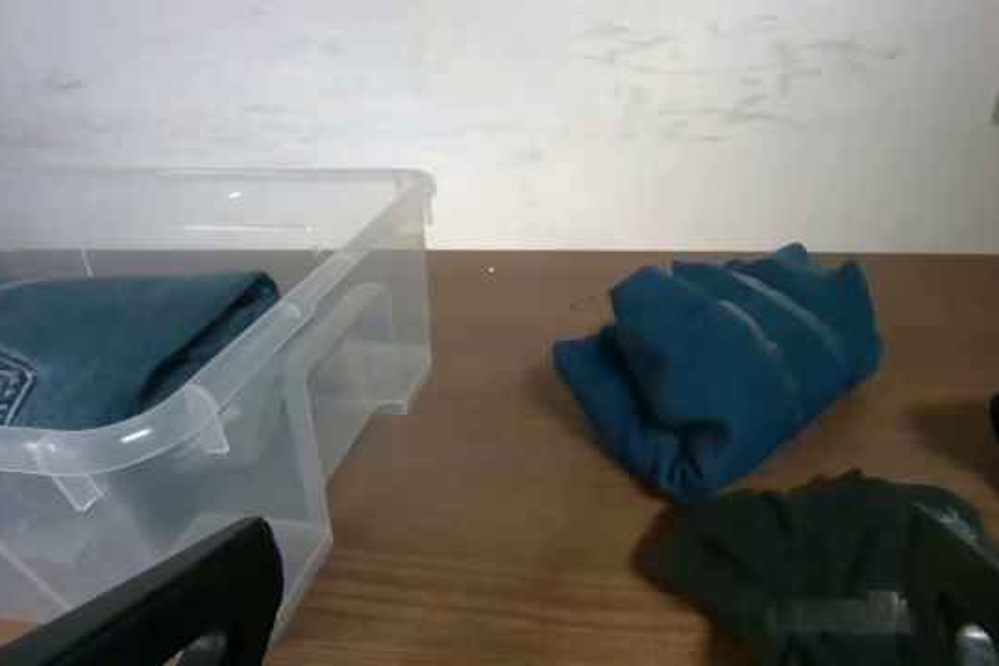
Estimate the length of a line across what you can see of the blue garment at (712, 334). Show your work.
True size ≈ 11.3 cm
Edges: (661, 271), (793, 434)
Size in pixels = √((793 − 661)² + (434 − 271)²) = 210 px
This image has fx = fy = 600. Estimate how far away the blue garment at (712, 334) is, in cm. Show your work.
Distance from the camera = focal length × true size ÷ size in pixels = 600 × 11.3 ÷ 210 = 32.3 cm
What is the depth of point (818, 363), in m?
0.342
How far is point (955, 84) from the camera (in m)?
0.513
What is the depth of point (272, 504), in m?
0.273
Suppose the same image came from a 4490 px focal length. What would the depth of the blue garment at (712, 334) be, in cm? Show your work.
Distance from the camera = focal length × true size ÷ size in pixels = 4490 × 11.3 ÷ 210 = 241.6 cm
